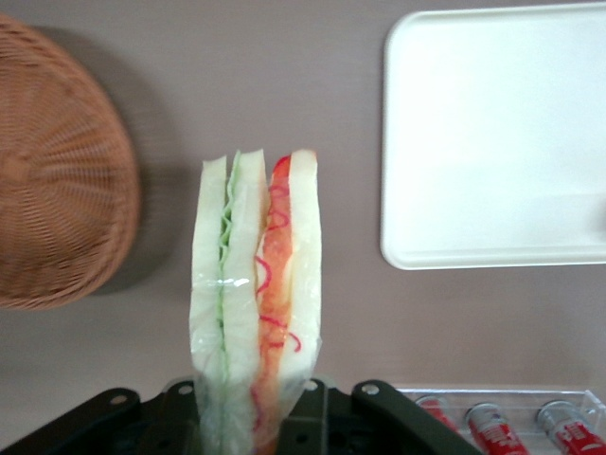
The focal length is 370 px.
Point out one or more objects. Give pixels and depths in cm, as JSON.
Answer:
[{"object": "cream-beige tray", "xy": [492, 133], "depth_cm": 38.6}, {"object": "reddish-brown wicker basket", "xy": [56, 180], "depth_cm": 39.7}, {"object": "sandwich", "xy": [254, 293], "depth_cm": 13.0}]

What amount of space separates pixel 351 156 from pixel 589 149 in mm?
252

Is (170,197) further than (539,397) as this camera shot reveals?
No

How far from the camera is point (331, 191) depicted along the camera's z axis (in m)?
0.412

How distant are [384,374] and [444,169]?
276mm

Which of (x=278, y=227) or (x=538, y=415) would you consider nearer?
(x=278, y=227)

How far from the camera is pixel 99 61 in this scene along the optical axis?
373mm

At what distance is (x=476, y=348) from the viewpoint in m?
0.471

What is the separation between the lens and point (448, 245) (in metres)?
0.425

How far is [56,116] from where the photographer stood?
1.228 feet

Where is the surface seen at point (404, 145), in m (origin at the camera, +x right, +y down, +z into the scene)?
(0.106, -0.093, 0.391)

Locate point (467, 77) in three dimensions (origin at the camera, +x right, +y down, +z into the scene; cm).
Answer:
(16.3, -15.7, 36.9)

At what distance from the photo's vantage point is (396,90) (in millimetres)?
374

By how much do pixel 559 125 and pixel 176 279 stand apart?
46.0cm

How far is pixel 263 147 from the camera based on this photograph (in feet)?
1.305

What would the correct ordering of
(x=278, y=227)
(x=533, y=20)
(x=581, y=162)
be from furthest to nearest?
(x=581, y=162), (x=533, y=20), (x=278, y=227)

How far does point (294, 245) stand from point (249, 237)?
18 mm

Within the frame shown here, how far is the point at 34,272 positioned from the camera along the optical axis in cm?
42.4
